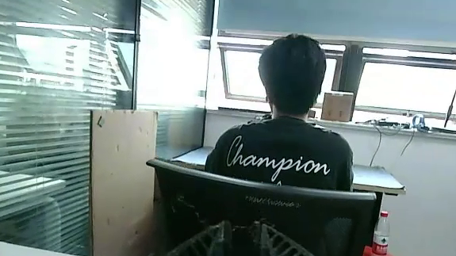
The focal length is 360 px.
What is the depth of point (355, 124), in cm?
223.4
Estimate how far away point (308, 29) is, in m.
2.183
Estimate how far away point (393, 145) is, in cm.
224.8
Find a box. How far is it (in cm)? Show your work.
Position in the image: (338, 103)
Opposite edges: (323, 104), (352, 107)
Span in the image = √((352 - 323)² + (107 - 104)²) = 29 px
Physical span ≈ 17.7 cm
Depth = focal length × physical span / span in the image = 360 × 17.7 / 29 = 219.7 cm
